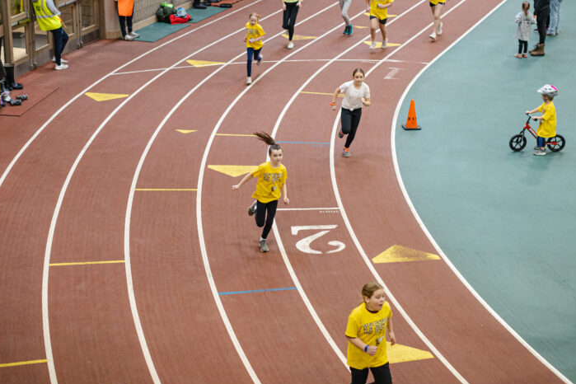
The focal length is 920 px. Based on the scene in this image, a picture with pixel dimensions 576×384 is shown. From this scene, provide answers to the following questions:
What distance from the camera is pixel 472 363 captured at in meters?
10.9

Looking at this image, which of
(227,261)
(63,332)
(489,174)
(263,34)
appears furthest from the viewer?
(263,34)

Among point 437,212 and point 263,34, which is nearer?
point 437,212

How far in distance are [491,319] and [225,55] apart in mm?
13589

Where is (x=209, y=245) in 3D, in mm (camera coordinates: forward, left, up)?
(13586, 1165, -791)

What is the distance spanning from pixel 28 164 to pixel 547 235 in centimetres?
893

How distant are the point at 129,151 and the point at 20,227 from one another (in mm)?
3614

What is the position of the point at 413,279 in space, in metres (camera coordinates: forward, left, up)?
(12.81, -1.74, -1.22)

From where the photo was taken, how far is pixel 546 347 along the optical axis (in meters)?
11.3

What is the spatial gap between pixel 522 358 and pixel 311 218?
15.1 feet

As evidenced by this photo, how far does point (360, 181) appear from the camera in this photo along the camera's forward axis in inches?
631

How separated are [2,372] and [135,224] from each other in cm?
421

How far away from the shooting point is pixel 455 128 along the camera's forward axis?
1877 centimetres

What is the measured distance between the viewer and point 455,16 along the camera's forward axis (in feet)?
92.5

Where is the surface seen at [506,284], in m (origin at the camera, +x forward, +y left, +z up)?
(12.79, -3.02, -1.28)

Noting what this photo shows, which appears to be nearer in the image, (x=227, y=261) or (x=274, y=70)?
(x=227, y=261)

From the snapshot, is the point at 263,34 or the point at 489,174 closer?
the point at 489,174

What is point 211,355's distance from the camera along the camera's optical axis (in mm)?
10847

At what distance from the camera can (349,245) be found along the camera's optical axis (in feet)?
45.0

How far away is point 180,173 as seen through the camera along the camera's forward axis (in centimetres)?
1608

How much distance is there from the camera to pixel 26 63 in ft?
70.9

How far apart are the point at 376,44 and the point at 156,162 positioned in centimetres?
1022

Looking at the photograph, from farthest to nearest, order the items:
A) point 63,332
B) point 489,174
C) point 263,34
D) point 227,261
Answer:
point 263,34
point 489,174
point 227,261
point 63,332
